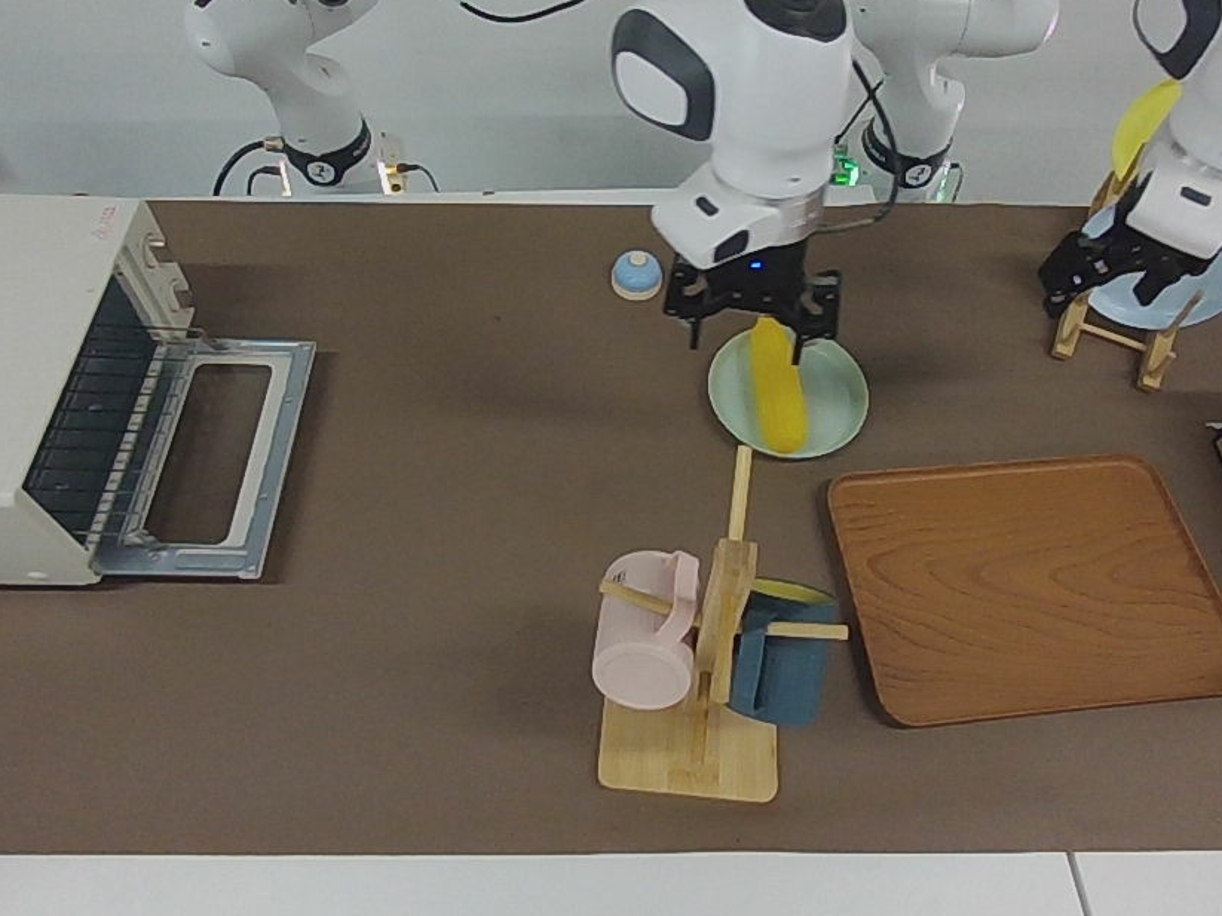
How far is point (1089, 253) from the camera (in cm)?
75.8
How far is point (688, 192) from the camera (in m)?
0.65
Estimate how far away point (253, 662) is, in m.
0.88
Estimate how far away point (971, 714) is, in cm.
85.0
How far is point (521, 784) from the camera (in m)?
0.82
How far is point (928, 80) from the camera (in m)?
1.19
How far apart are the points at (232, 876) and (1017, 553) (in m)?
0.80
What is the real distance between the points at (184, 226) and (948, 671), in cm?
106.3
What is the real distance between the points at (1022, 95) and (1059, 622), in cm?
134.5
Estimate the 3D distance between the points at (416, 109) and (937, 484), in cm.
132.3
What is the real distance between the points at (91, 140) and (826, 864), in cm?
189.4
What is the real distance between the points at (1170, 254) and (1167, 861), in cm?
52.0
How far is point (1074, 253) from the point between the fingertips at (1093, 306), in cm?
11.7
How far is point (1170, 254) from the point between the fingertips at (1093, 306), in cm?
12.4
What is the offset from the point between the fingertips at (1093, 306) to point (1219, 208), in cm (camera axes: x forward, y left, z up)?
-19.7, 1.3, 5.4
